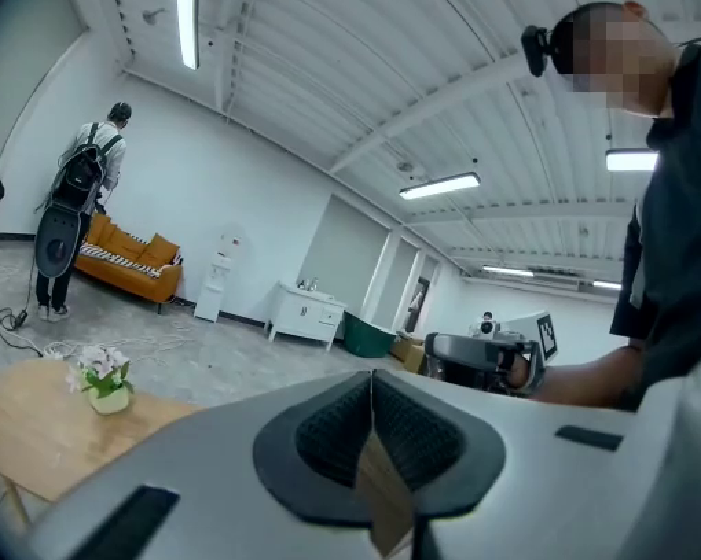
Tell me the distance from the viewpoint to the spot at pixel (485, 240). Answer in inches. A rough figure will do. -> 142 inches
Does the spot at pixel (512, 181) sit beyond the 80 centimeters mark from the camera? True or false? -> true
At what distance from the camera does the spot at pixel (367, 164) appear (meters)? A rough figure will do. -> 2.97 meters
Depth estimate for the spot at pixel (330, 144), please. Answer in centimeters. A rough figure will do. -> 278 centimeters
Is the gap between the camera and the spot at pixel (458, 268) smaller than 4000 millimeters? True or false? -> false
